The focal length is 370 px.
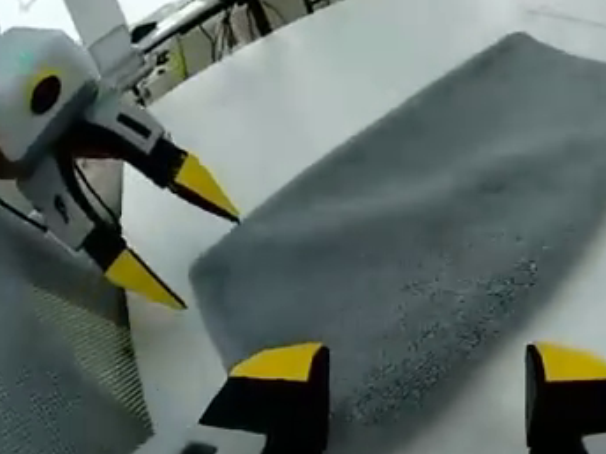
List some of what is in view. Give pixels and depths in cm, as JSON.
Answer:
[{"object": "towel", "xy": [450, 212], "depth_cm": 18.2}]

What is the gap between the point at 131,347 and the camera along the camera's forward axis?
25.5cm

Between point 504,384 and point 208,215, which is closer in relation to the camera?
point 504,384

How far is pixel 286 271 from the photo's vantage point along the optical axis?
0.201 metres

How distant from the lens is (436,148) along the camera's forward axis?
0.223m

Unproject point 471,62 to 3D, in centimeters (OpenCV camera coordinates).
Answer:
(13.7, -14.1, 27.1)

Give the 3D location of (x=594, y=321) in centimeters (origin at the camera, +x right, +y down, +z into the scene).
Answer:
(12.6, 4.8, 12.7)

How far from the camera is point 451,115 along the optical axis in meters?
0.239

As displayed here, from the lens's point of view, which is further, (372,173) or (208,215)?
(208,215)

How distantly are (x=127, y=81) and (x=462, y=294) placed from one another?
3.857m

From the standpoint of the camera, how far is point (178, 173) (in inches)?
8.76

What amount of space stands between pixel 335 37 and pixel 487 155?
42.7 centimetres

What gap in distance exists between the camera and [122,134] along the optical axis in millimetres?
215

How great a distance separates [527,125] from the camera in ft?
0.663

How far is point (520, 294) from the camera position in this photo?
0.143 metres

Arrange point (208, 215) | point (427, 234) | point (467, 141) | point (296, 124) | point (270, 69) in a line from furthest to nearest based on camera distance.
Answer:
point (270, 69), point (296, 124), point (208, 215), point (467, 141), point (427, 234)

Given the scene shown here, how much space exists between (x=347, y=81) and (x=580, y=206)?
0.992ft

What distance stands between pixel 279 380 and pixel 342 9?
0.748m
